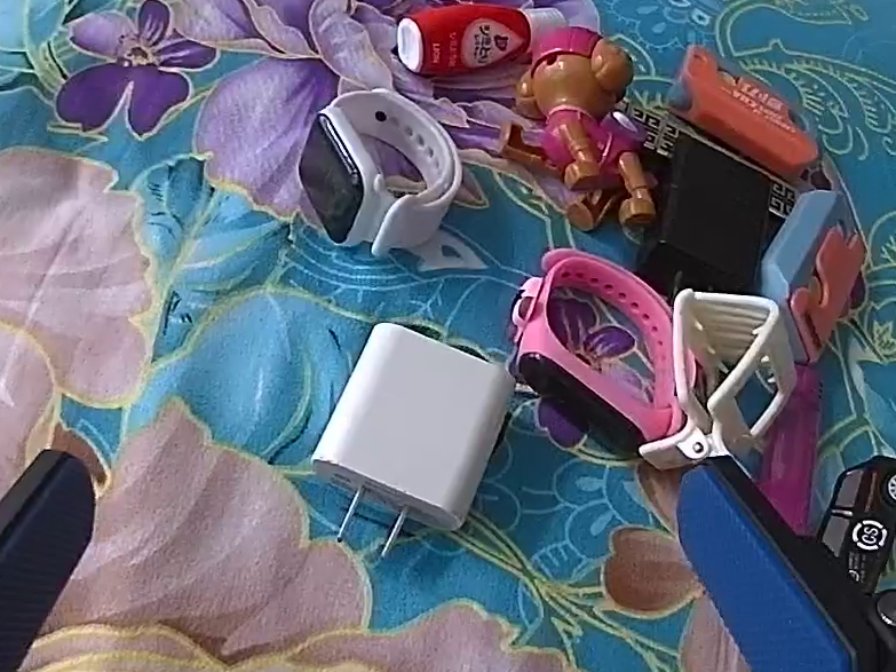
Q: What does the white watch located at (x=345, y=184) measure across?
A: It measures about 2.0in.
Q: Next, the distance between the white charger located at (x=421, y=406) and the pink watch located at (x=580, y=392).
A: About 1.9in.
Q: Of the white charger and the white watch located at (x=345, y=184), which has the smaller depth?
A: The white charger is nearer the lens.
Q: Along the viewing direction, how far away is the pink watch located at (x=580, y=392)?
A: I'd estimate 7.5in.
